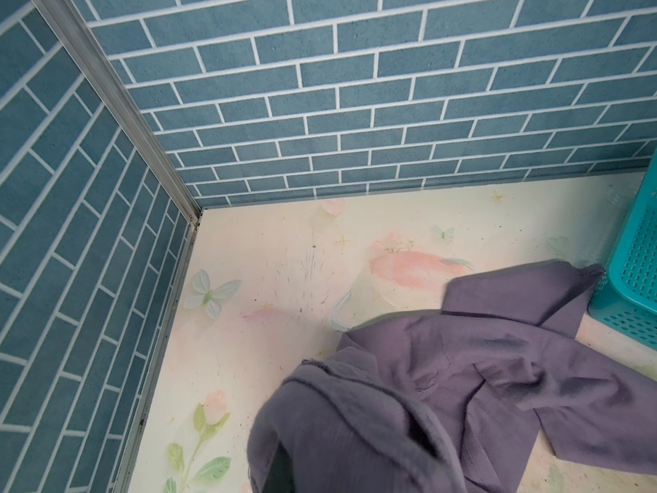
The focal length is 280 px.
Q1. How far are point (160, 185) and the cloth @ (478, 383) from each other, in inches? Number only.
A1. 27.0

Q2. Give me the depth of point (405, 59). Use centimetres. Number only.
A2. 46.1

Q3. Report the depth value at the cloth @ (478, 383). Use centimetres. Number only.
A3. 41.9

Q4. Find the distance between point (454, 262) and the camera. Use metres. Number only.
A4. 0.541

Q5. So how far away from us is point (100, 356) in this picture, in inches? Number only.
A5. 15.6

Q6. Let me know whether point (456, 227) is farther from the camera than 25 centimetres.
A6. Yes.

